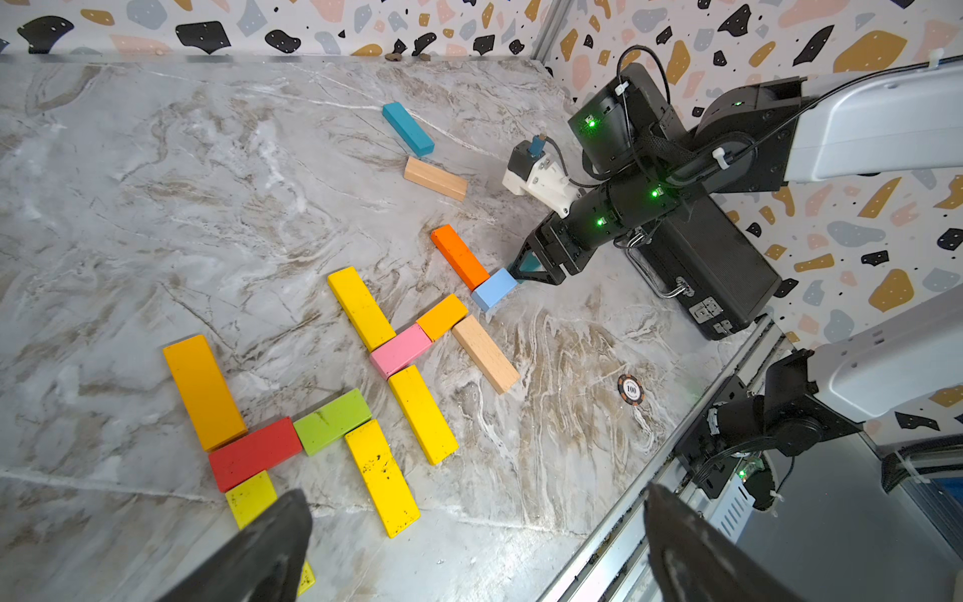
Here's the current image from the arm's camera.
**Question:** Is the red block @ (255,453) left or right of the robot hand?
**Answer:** Left

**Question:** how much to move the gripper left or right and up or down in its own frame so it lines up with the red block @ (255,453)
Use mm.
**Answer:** Left 177 mm, down 128 mm

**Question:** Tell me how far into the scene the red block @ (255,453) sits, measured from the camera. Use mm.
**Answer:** 270 mm

